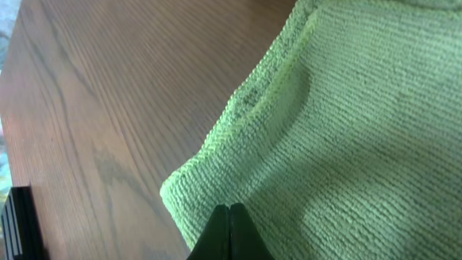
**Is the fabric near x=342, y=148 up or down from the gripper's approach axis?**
up

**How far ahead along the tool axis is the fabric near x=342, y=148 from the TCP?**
about 1.3 cm

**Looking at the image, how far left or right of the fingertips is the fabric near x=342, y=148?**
right 4.4 cm

